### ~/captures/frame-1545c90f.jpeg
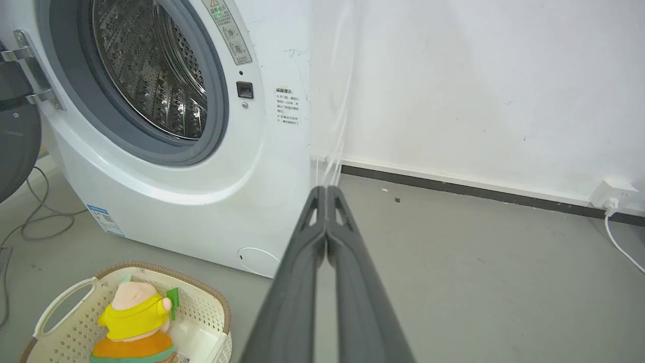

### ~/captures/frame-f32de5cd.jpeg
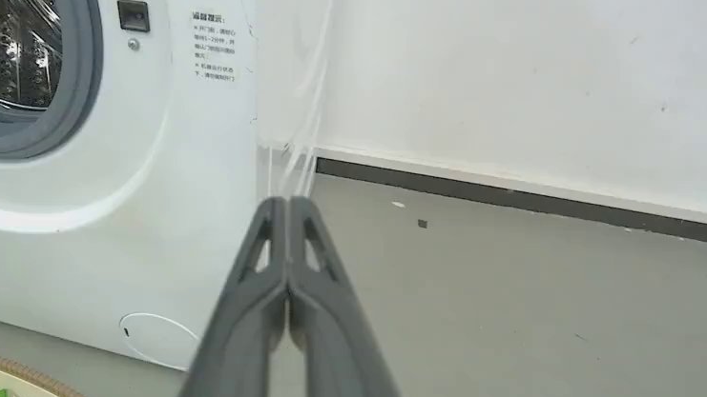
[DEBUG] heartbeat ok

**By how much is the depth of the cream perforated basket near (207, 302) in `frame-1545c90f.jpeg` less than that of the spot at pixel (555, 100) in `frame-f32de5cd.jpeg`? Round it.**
38 centimeters.

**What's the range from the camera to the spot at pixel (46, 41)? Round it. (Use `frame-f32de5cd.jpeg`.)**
About 70 centimeters.

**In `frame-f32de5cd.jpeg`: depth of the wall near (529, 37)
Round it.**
About 79 centimeters.

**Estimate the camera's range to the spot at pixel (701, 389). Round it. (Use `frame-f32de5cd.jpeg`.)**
About 74 centimeters.

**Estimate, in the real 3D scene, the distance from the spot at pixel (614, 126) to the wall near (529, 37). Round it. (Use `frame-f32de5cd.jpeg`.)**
About 23 centimeters.

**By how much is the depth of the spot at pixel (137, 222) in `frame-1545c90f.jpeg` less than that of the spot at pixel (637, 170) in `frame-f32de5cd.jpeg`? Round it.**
32 centimeters.

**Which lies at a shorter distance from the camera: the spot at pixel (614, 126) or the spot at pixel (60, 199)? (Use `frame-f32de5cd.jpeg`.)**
The spot at pixel (60, 199).

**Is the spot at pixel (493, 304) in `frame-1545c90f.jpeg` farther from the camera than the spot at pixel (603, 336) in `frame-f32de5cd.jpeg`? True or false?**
False.

